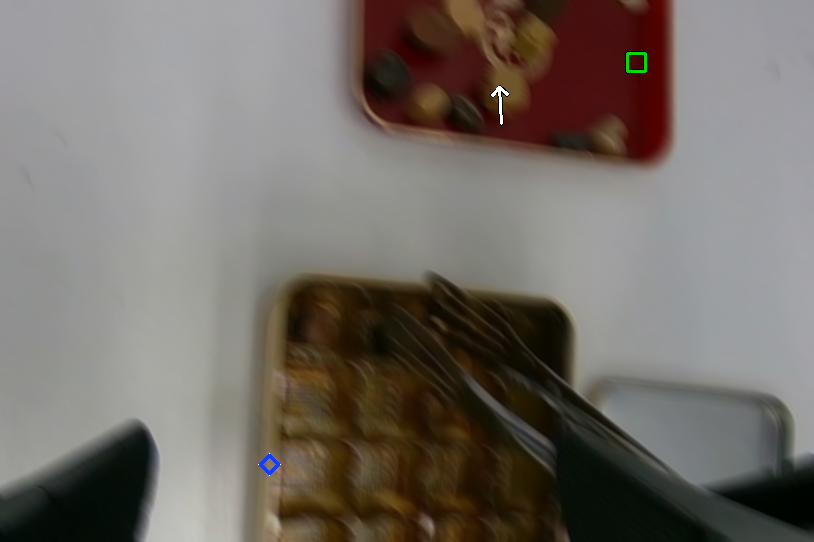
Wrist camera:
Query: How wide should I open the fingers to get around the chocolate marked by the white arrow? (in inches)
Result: About 1.2 inches
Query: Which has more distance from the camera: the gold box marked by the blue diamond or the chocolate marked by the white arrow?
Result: The chocolate
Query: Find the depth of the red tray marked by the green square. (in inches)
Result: About 18.9 inches
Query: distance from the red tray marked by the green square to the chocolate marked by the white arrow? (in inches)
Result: About 5.3 inches
